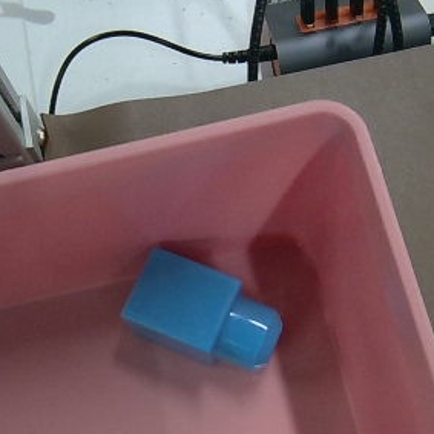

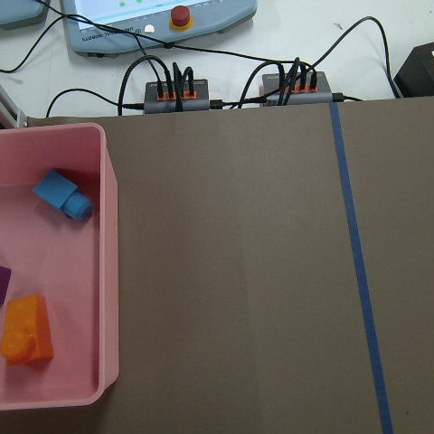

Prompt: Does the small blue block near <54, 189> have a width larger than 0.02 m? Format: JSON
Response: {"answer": true}

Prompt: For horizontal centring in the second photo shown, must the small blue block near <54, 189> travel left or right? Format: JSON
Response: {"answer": "right"}

